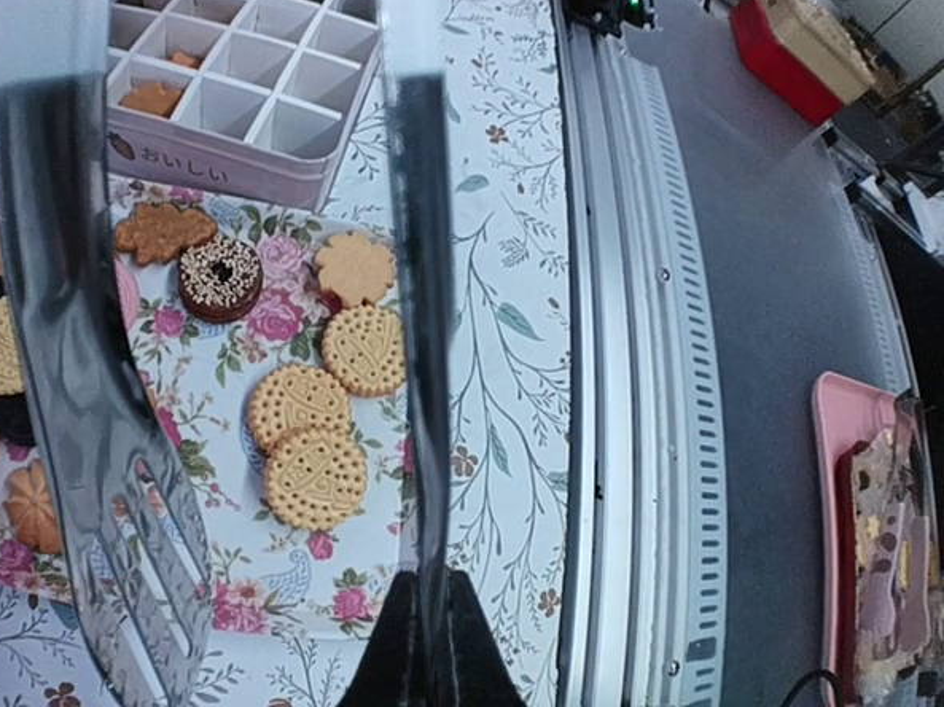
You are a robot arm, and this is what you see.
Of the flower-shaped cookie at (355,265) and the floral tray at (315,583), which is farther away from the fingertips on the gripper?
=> the flower-shaped cookie
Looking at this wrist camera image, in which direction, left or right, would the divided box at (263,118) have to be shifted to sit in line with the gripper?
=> right
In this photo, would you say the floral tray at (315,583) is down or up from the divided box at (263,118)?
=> down
